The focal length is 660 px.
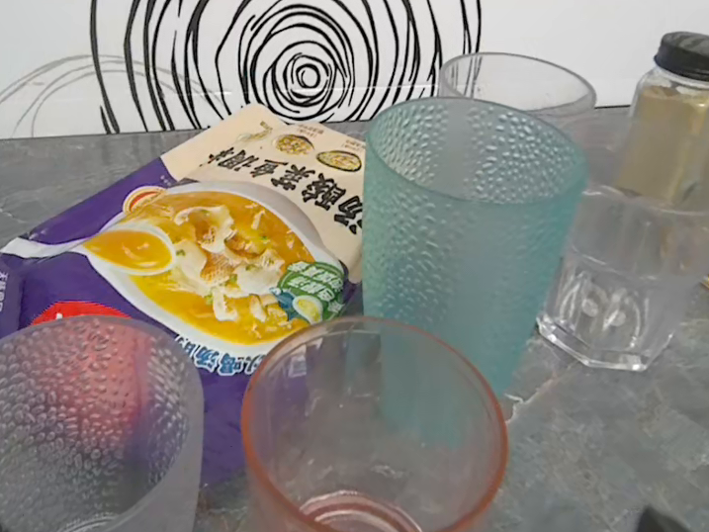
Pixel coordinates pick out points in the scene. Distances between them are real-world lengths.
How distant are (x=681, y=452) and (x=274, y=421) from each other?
0.599ft

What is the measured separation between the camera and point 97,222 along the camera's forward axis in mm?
357

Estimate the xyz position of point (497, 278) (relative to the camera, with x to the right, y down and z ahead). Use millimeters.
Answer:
(48, 3, 232)

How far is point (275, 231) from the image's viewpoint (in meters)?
0.35

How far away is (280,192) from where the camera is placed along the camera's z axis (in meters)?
0.36

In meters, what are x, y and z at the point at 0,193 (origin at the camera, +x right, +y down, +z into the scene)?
(-0.216, -0.042, 0.394)

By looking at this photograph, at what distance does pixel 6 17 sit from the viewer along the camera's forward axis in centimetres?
44.5

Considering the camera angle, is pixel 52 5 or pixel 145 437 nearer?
pixel 145 437

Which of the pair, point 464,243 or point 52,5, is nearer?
point 464,243

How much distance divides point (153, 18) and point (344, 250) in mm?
255

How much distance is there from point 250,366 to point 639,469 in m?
0.17

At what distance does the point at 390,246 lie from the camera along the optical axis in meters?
0.24

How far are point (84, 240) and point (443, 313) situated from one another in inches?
7.88

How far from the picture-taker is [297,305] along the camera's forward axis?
0.32 metres

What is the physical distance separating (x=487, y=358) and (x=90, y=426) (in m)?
0.14

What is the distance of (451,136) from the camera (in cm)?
27.6

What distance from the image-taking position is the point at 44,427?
0.22 meters

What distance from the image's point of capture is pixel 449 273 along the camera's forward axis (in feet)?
0.76

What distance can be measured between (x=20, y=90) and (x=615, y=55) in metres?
0.51

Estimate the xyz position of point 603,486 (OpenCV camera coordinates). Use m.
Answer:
(0.097, 0.078, 0.280)

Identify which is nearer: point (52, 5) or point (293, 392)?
point (293, 392)
